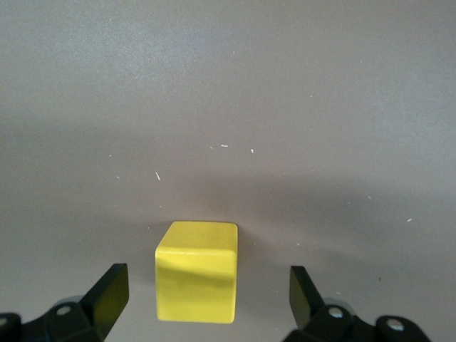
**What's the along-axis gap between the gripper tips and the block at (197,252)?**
0.005 meters

